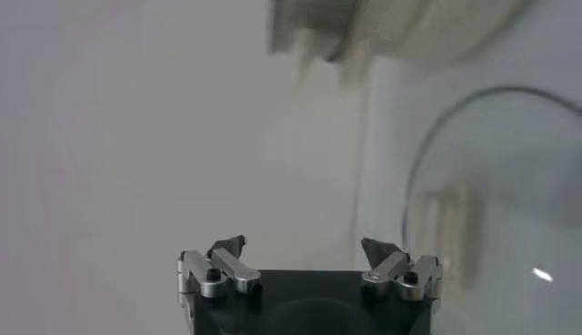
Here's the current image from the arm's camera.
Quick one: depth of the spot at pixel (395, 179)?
Approx. 470 millimeters.
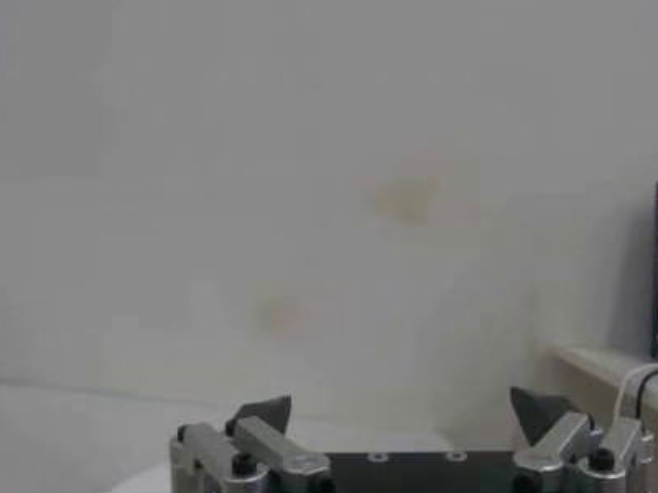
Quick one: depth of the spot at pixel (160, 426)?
Approx. 646 millimeters.
